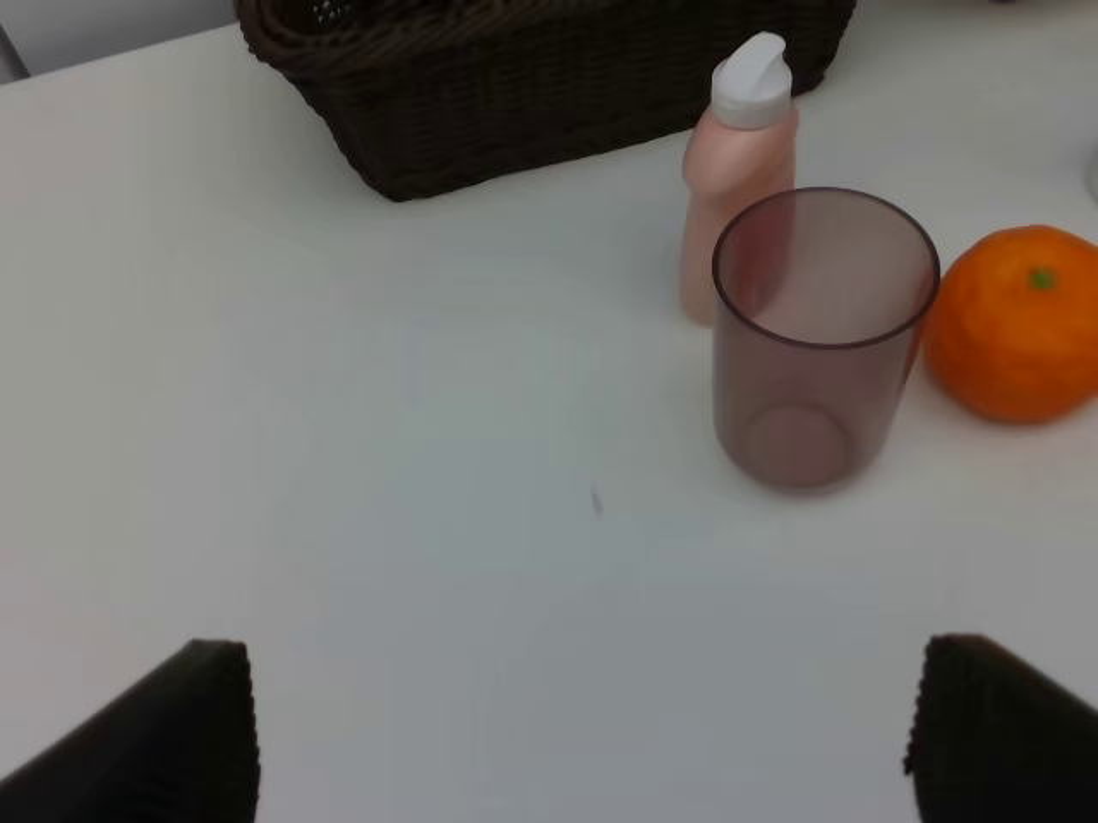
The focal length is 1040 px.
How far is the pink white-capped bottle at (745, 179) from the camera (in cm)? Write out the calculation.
Physical span ≈ 4.4 cm
Endpoints: (684, 176), (793, 183)
Span in the image = √((793 - 684)² + (183 - 176)²) = 109 px
Distance = focal length × physical span / span in the image = 1040 × 4.4 / 109 = 42.0 cm
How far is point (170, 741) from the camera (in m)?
0.092
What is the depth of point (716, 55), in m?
0.492
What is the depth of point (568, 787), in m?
0.342
